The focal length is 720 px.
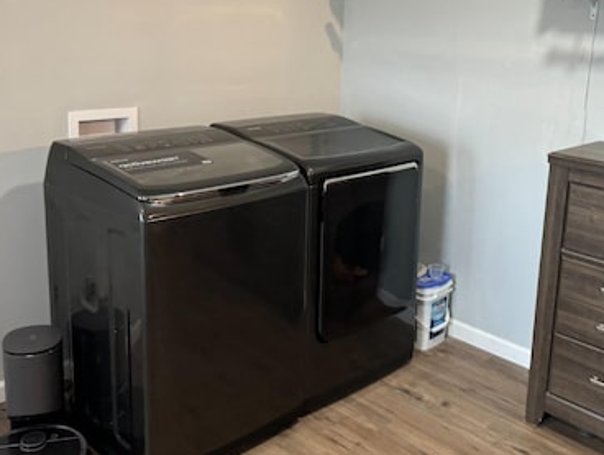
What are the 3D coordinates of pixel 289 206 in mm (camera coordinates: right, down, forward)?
(-40, -74, 2448)

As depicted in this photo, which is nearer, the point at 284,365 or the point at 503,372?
the point at 284,365

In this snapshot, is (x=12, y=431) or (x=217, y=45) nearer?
(x=12, y=431)

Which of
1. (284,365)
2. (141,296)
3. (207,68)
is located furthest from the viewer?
(207,68)

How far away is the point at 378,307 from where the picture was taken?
291cm

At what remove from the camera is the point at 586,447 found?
259 cm

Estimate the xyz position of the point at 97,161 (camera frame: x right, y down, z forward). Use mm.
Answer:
(-632, -207, 2296)

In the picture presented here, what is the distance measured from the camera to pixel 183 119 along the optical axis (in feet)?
10.1

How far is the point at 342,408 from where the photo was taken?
2.84 metres

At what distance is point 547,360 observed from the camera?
262cm

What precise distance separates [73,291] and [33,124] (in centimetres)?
63

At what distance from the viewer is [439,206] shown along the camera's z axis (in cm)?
336

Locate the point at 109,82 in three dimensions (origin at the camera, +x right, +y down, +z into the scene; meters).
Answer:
(-0.74, -0.56, 2.81)

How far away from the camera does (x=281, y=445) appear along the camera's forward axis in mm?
2609

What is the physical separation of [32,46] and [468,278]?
2.05 m

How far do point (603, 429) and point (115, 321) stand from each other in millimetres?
1677

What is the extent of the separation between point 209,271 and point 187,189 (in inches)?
10.8

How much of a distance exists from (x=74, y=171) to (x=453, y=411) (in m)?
1.64

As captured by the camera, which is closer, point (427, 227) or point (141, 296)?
point (141, 296)

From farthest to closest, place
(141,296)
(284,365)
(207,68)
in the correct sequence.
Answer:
1. (207,68)
2. (284,365)
3. (141,296)

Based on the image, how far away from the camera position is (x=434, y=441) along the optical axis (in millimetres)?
2638

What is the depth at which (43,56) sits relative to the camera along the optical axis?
2.62 meters

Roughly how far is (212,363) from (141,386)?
23 centimetres
